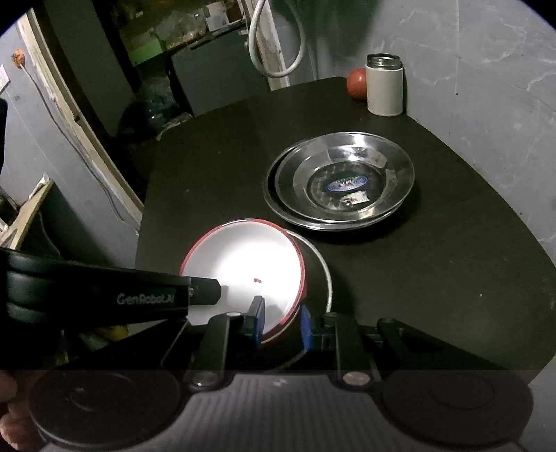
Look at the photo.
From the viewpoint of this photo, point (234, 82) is 40.3 inches away.
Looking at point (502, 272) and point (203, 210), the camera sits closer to point (502, 272).
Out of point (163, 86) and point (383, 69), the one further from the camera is point (163, 86).
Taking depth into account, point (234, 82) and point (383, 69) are 36.2 inches apart.
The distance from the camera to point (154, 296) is 3.6 inches.
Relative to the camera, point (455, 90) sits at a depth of 9.8 inches.
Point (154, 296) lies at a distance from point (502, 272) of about 11.5 inches.
